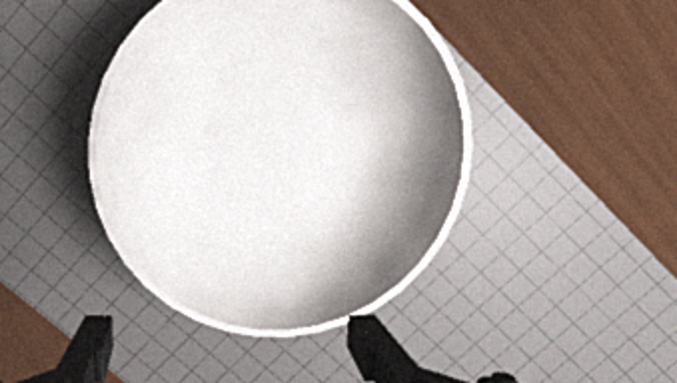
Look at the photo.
1. How far are the point at (126, 140) and the bowl located at (280, 146) from each other (centimeters)?
~7.0 cm
2. Estimate the distance from the camera to the bowl located at (280, 146). Use centimeters.
~29.2 cm
3. Tell me how far into the scene the point at (220, 10) sits, measured from the camera. Use centimeters.
~25.6 cm
4. Looking at this photo, what's the depth of the point at (406, 72) (centimeters)?
~27.6 cm
5. Report the depth value at the point at (410, 256). Use centimeters.
~27.8 cm
6. How far does the point at (322, 116) lie from the point of view of this shot (centimeters)?
~29.3 cm
7. Can you tell if the point at (126, 140) is more than 60 cm away from the camera? Yes or no?
no
